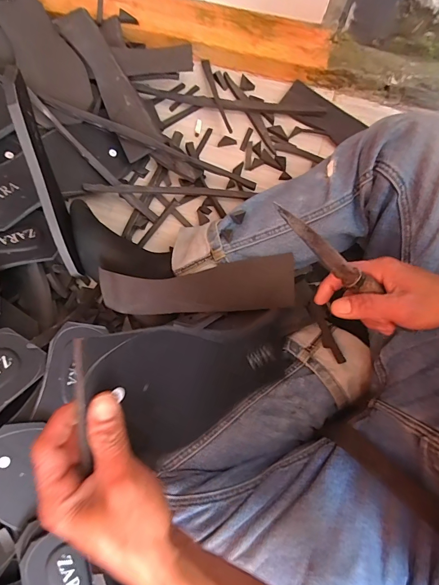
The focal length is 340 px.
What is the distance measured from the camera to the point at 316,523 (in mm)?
347

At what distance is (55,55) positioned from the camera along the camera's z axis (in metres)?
0.533

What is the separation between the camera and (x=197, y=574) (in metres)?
0.217

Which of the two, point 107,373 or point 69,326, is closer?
point 107,373

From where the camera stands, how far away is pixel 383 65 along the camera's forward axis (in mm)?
586

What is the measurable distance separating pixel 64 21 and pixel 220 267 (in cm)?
48.0

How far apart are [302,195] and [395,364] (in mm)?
234

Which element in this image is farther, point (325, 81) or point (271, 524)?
point (325, 81)

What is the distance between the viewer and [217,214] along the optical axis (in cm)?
55.5

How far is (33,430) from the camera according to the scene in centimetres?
37.4

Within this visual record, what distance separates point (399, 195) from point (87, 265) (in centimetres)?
41.2

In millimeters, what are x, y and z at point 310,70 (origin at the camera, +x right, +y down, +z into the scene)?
(152, -373, 596)

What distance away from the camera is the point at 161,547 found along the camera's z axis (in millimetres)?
205

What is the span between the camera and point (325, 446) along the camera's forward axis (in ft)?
1.244

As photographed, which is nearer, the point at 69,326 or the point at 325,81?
the point at 69,326

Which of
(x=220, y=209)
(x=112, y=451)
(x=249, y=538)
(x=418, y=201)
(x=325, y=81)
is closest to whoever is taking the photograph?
(x=112, y=451)

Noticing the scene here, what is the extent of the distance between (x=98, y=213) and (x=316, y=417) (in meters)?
0.445

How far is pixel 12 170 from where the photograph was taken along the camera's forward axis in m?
0.467

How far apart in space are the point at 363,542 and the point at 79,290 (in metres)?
0.468

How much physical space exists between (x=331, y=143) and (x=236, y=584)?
603 millimetres

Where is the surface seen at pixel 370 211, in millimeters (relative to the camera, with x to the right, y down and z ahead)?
(182, -97, 426)

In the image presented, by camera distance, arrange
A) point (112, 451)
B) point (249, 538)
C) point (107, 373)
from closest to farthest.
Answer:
point (112, 451)
point (107, 373)
point (249, 538)

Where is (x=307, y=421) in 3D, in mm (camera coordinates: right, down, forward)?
(109, 161, 425)
